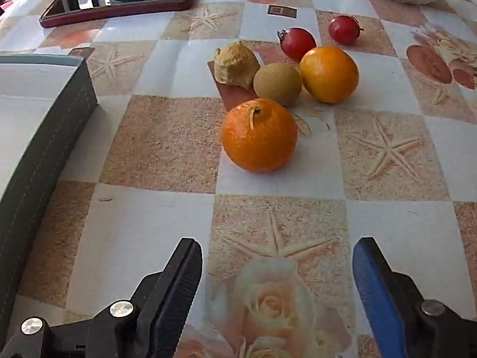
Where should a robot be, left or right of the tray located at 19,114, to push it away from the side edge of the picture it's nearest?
Left

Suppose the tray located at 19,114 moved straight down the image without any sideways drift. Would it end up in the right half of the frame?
No

